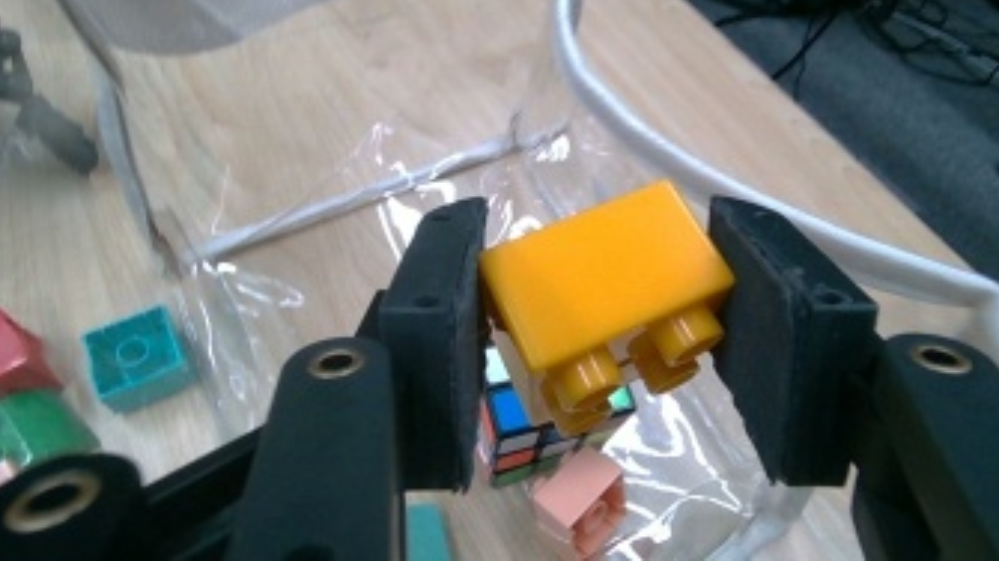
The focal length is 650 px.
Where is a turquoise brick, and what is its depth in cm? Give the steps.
Position in the image: (141, 368)
Endpoints: (122, 320), (152, 401)
Span in pixels = √((152 − 122)² + (401 − 320)²) = 86 px
Actual span ≈ 3.6 cm
Distance from the camera = focal length × actual span / span in pixels = 650 × 3.6 / 86 = 27.2 cm
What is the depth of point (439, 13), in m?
0.457
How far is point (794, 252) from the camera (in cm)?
8.2
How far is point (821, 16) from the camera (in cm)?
170.2
